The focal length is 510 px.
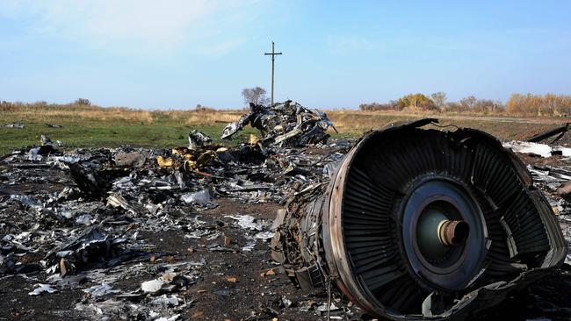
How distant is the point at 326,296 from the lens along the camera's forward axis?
452cm

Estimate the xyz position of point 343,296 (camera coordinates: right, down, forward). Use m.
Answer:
(0.46, 1.08, 3.99)

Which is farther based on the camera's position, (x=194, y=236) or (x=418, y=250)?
(x=194, y=236)

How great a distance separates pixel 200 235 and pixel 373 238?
430 centimetres

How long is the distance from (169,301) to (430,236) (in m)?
2.49

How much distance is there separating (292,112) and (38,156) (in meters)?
9.98

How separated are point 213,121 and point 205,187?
84.4ft

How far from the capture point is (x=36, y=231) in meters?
7.24

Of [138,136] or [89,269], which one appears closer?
[89,269]

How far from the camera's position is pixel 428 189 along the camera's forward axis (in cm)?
358

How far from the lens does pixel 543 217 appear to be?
3932 mm

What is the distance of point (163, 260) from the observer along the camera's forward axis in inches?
237

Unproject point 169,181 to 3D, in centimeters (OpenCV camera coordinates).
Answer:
(-254, 45, 1104)

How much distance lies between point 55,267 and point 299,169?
777 centimetres

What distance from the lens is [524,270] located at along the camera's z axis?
377 centimetres

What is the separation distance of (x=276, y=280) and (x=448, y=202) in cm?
220

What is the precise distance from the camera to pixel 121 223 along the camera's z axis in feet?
25.8

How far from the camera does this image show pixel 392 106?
5775 centimetres

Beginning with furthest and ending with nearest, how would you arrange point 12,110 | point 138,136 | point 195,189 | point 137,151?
1. point 12,110
2. point 138,136
3. point 137,151
4. point 195,189

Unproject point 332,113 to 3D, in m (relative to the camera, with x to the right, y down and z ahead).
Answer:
(4.13, -4.13, 44.41)

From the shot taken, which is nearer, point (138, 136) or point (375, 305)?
point (375, 305)

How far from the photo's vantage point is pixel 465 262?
357cm

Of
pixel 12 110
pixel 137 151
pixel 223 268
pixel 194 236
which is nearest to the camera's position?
pixel 223 268
